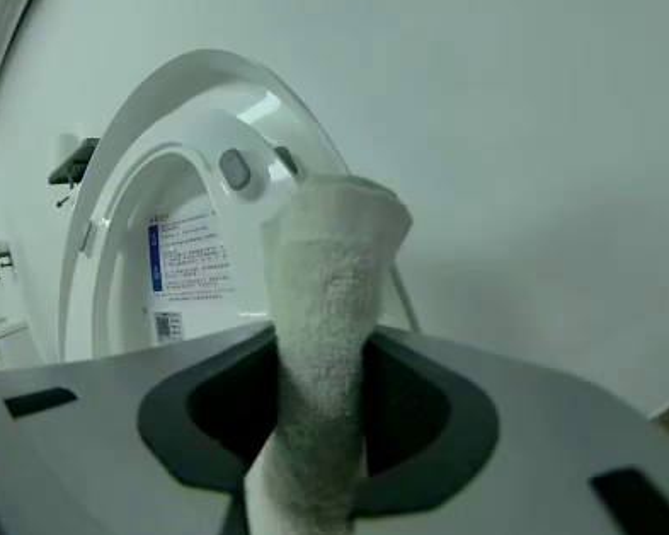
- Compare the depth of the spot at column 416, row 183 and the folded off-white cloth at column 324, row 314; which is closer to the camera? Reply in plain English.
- Should be the folded off-white cloth at column 324, row 314.
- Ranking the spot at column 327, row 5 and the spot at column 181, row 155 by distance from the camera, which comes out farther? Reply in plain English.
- The spot at column 327, row 5 is further.
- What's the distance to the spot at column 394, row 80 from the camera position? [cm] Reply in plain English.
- I'd estimate 29.3 cm.
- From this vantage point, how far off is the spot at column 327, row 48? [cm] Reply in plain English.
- I'd estimate 29.3 cm.
